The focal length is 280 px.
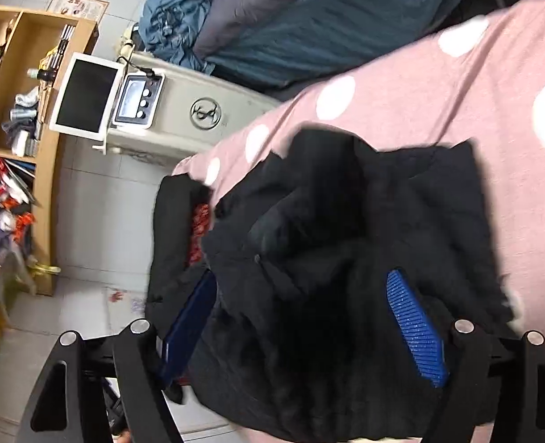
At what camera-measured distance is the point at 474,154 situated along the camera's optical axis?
0.20 metres

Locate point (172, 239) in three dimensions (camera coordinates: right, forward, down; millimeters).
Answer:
(-226, 594, 42)

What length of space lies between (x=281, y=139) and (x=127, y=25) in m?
2.05

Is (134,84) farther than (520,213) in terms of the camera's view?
Yes

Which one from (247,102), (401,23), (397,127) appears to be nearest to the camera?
(397,127)

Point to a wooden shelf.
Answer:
[52,194]

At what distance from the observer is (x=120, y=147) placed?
108.2cm

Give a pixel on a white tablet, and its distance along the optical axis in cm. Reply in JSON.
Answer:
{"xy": [85, 102], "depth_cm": 102.8}

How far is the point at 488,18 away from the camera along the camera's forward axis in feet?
0.54

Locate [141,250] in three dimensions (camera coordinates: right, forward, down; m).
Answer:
(-0.886, 1.711, 0.209)

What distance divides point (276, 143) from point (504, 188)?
358 mm

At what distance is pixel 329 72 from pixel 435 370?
1.39 meters

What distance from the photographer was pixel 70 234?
140.3cm

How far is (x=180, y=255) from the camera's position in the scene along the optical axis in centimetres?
58.5

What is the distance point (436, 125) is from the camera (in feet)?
0.75

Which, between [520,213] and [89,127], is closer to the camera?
[520,213]

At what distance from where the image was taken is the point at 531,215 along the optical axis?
0.15 metres

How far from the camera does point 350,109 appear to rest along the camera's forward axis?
0.33 metres

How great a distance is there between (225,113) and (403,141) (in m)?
1.07
